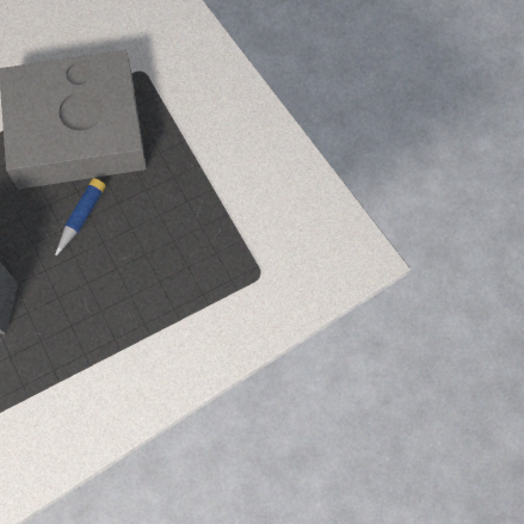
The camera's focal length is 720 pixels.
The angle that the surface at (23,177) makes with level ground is 90 degrees.
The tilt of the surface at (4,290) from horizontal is 90 degrees.
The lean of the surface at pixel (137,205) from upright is 90 degrees.
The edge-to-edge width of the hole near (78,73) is 1.2 in.
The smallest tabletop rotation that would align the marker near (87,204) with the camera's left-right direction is 65 degrees.
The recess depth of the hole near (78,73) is 0.2 in.
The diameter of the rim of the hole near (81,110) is 1.9 in.
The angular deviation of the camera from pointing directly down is 19 degrees.
